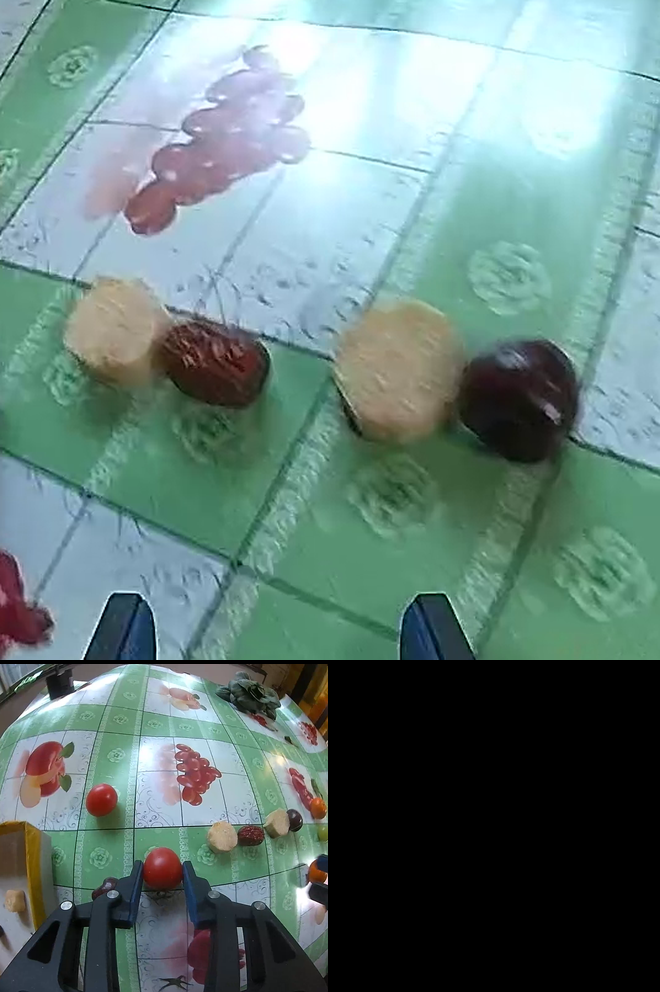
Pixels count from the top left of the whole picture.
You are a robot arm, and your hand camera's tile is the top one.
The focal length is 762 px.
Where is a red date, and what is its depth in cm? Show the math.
Location: (216, 362)
Endpoints: (157, 346), (266, 380)
Span in the image = √((266 - 157)² + (380 - 346)²) = 114 px
Actual span ≈ 3.0 cm
Distance from the camera = focal length · actual span / span in the image = 762 · 3.0 / 114 = 20.1 cm
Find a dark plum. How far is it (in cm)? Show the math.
Location: (519, 399)
Endpoints: (455, 402), (579, 402)
Span in the image = 579 - 455 = 124 px
Actual span ≈ 2.8 cm
Distance from the camera = focal length · actual span / span in the image = 762 · 2.8 / 124 = 17.2 cm
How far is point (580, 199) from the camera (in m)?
0.198
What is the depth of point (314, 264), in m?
0.212
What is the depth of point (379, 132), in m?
0.229
